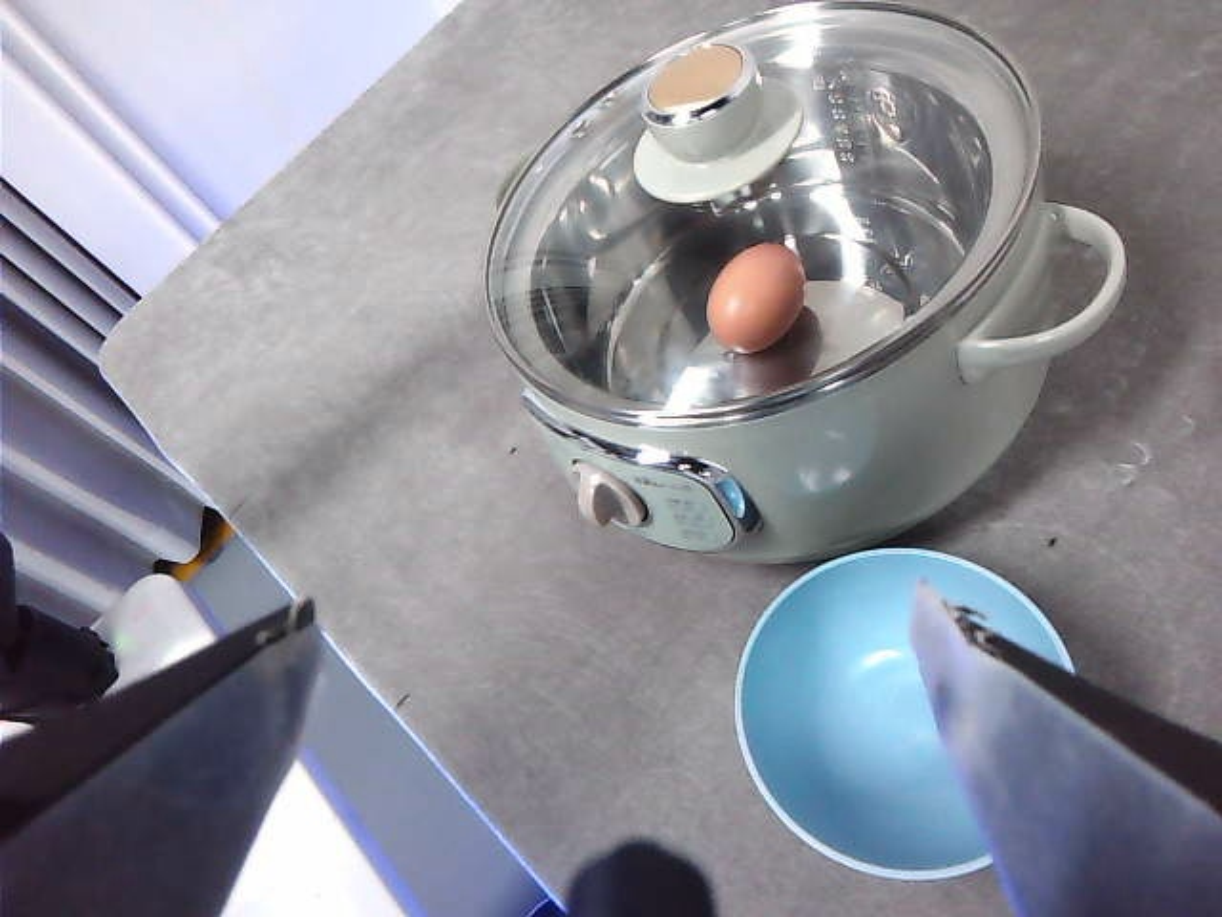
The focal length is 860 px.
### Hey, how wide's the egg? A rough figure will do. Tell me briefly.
Probably around 0.05 m.

